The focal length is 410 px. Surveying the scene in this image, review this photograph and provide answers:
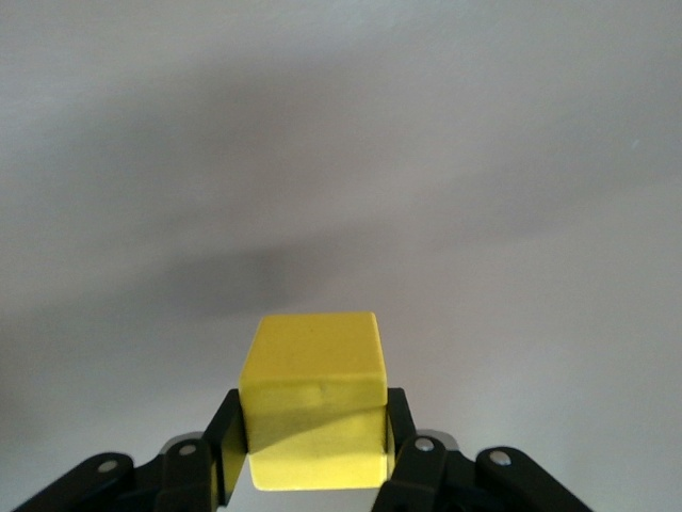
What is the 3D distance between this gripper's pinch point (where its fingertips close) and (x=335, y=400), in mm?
28

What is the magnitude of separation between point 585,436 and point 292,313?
0.347m

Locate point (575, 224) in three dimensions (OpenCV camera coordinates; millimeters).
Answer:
(174, -25, 307)

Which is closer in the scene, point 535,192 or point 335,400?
point 335,400

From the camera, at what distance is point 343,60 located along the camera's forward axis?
0.246 m

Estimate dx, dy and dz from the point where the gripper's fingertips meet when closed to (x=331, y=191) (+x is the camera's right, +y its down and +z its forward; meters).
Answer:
(0.003, -0.106, 0.123)

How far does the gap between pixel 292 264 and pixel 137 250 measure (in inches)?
4.50

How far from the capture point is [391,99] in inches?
10.18

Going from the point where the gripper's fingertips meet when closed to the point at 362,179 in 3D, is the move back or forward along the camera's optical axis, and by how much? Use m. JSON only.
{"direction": "forward", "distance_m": 0.120}

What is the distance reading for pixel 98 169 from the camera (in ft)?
0.895

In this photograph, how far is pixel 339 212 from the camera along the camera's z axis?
0.969 feet

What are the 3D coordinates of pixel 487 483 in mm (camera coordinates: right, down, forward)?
(36, 56, 102)

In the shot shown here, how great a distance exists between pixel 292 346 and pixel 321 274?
162 mm

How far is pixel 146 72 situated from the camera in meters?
0.245

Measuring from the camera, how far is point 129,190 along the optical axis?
0.922ft

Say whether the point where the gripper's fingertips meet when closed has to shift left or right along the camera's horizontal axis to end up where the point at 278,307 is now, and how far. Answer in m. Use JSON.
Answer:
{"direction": "left", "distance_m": 0.042}

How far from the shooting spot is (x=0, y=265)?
0.306 m

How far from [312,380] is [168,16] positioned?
8.63 inches

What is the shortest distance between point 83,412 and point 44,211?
209 mm

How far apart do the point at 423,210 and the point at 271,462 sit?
20.2 centimetres

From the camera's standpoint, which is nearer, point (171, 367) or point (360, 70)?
point (360, 70)

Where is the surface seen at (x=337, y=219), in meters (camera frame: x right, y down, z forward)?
(-0.005, -0.028, 0.298)

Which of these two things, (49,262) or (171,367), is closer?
(49,262)

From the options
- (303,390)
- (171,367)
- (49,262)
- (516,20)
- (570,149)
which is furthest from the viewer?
(171,367)

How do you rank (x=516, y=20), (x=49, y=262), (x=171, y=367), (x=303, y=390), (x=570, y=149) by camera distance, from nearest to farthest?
(x=303, y=390) → (x=516, y=20) → (x=570, y=149) → (x=49, y=262) → (x=171, y=367)

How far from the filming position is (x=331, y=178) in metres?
0.283

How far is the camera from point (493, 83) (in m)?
0.256
